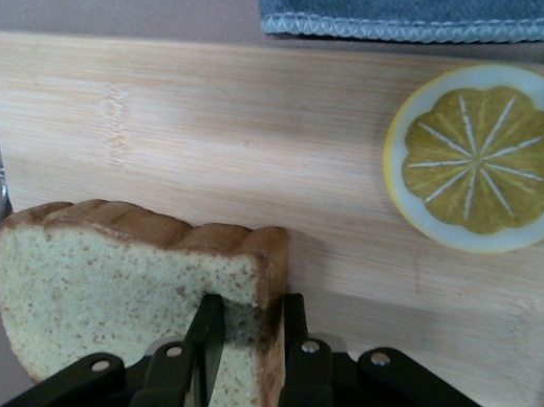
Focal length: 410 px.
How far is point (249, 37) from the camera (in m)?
0.147
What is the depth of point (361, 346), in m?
0.159
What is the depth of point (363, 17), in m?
0.129
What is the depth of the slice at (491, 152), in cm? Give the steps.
True size ≈ 5.7 cm
Opposite edges: (491, 66), (491, 250)
Size in the image = 250 - 66 = 184 px
Distance = focal length · true size / size in the image = 410 · 5.7 / 184 = 12.7 cm
